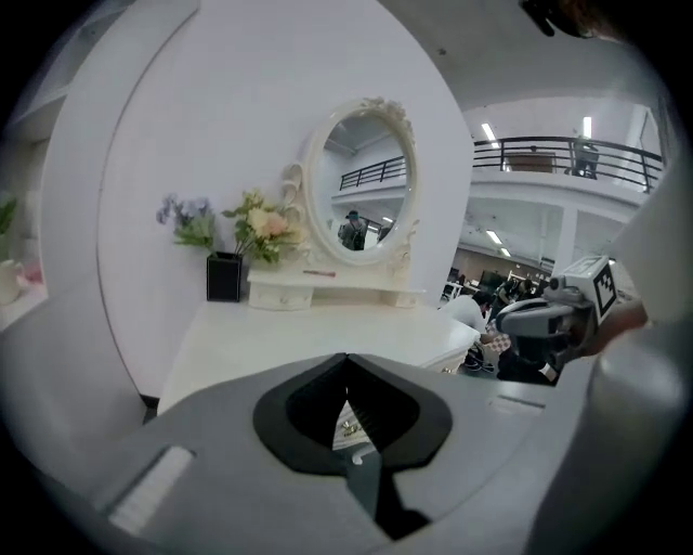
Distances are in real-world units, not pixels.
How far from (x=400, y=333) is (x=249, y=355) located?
42.2 cm

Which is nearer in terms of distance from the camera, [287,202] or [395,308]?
[287,202]

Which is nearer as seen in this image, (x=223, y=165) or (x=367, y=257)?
(x=223, y=165)

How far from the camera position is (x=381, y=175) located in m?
0.648

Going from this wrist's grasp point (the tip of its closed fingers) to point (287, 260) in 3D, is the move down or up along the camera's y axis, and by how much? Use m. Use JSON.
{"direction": "up", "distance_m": 0.102}

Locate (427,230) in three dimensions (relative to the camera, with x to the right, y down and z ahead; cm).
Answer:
(44.8, -25.4, 84.1)

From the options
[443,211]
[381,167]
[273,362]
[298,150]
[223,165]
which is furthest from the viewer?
[443,211]

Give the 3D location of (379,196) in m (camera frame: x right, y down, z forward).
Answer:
(0.145, -0.353, 0.680)

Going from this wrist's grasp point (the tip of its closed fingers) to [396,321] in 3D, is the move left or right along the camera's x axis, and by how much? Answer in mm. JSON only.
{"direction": "right", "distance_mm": 174}

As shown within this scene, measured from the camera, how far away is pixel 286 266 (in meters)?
0.513

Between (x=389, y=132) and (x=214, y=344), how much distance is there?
3.132ft

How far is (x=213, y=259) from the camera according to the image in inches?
13.60

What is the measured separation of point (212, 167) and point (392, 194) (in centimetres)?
71.7

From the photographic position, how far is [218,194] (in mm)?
381

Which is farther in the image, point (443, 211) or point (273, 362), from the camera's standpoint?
point (443, 211)

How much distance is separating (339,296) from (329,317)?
0.555 ft

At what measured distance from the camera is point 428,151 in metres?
0.685

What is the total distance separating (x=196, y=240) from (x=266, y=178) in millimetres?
276

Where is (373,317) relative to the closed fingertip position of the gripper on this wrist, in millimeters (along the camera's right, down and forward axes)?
(84, 94, 451)

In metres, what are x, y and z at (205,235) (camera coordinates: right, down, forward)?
(-0.380, -0.107, 0.348)

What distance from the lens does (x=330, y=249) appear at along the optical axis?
0.580 meters

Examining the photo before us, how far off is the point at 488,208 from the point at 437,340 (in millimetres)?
4027

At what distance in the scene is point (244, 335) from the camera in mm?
306

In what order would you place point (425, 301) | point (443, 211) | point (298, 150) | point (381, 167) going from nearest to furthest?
point (298, 150) < point (381, 167) < point (443, 211) < point (425, 301)

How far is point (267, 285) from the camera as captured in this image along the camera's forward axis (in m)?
0.404

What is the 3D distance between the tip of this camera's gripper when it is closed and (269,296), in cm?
37.5

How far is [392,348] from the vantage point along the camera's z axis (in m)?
0.402
